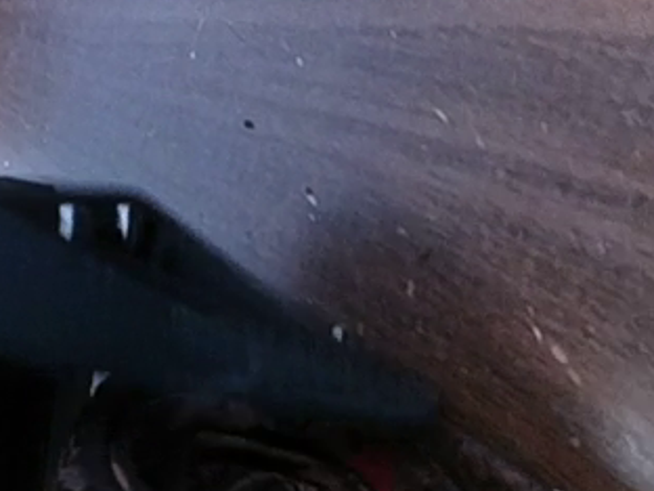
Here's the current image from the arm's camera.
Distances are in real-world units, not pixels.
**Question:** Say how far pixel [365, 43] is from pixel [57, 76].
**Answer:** about 17.4 centimetres

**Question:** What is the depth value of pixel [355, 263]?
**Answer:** about 13.4 centimetres

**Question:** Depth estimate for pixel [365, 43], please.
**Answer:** about 13.4 centimetres

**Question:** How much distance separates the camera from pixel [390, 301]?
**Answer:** about 12.7 centimetres

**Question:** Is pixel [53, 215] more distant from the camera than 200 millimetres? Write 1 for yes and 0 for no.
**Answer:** 0

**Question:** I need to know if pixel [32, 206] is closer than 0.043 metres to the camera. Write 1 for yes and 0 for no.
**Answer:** 0

